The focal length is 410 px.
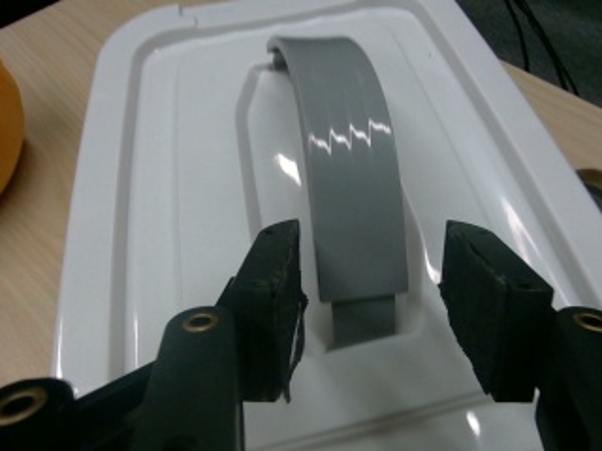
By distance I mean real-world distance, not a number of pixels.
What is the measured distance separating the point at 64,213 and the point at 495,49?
1.395 m

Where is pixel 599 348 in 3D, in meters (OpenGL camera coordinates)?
(0.045, -0.019, -0.057)

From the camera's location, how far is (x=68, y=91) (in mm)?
391

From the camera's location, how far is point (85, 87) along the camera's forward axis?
1.284ft

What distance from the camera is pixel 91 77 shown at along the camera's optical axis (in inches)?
15.63

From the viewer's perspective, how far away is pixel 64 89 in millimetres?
392

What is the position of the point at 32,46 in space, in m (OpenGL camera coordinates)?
(-0.267, 0.180, -0.433)

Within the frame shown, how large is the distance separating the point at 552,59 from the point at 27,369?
1513mm

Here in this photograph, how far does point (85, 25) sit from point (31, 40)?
54 mm

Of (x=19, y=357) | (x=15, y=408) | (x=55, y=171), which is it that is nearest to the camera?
(x=15, y=408)

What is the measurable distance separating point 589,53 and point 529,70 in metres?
0.226

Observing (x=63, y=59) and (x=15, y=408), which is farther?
(x=63, y=59)

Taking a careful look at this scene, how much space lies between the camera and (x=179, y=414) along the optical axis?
51mm

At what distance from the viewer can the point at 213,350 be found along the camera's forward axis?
0.062 meters

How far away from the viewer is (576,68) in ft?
3.968

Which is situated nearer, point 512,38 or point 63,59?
point 63,59

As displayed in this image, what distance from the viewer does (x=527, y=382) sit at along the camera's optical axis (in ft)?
0.239

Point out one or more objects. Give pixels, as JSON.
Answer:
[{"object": "lid", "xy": [157, 188]}]
